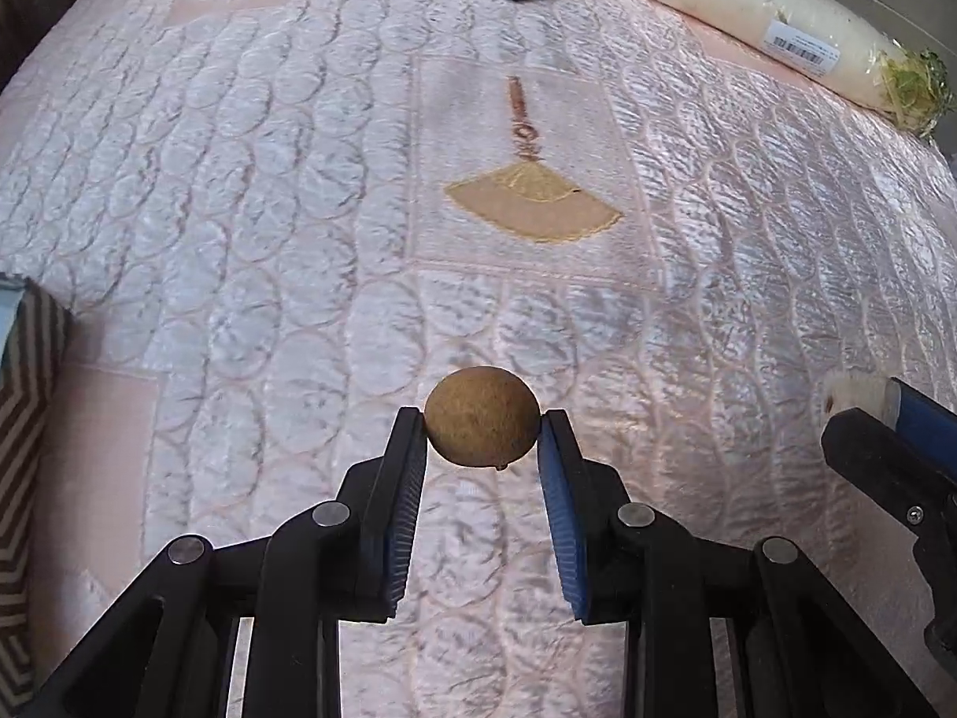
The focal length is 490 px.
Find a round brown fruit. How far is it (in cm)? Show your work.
Location: (483, 420)
Edge pixels: (424, 411), (540, 422)
Size in pixels = sqrt((540 - 424)^2 + (422 - 411)^2) = 117 px
Real size: about 2.8 cm
Depth = focal length * real size / size in pixels = 490 * 2.8 / 117 = 11.7 cm
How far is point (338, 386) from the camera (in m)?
0.16
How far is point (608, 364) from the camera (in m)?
0.18
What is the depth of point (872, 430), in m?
0.10
